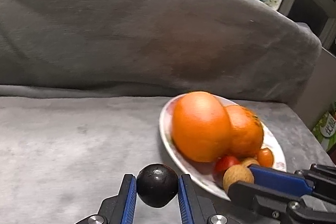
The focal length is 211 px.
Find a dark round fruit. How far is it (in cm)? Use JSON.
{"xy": [156, 185], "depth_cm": 11.8}
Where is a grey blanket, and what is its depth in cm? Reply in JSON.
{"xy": [24, 145], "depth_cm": 19.7}
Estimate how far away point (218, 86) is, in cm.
36.1
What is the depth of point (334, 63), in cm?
44.2
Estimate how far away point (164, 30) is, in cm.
24.6
